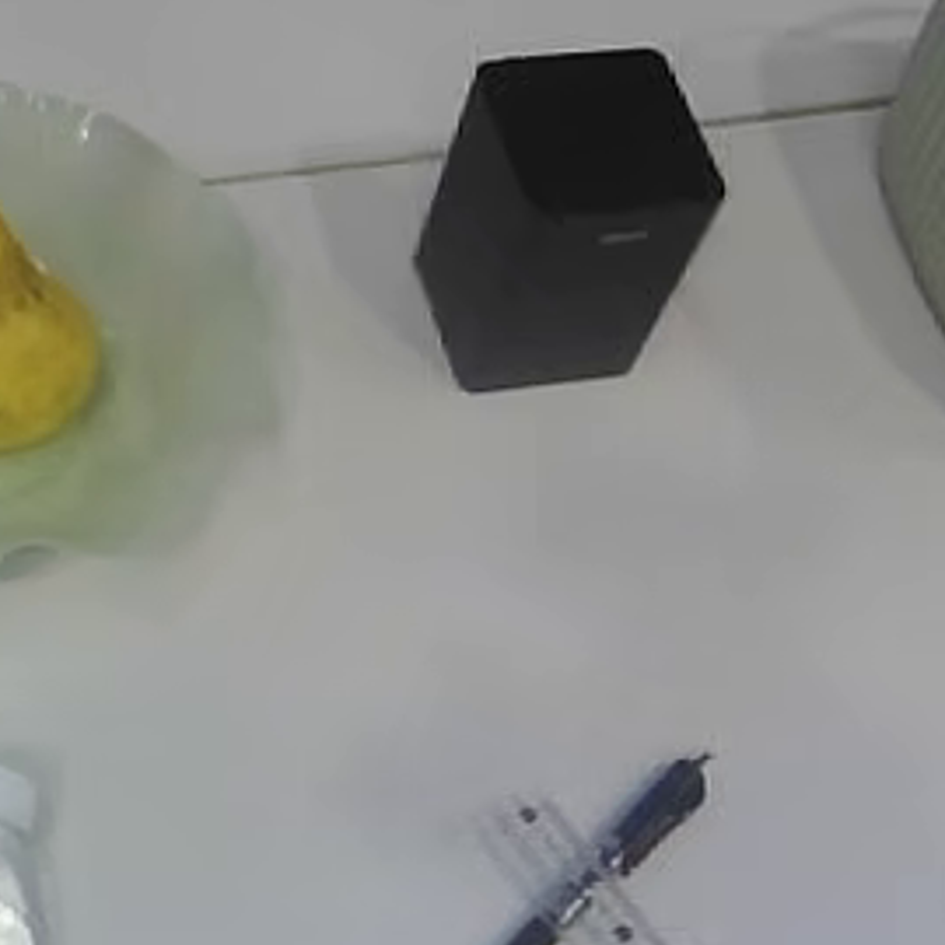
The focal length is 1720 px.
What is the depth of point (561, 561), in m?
0.647
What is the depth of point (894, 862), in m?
0.605
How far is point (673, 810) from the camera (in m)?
0.594
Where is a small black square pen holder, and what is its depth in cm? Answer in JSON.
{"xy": [579, 187], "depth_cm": 60.0}
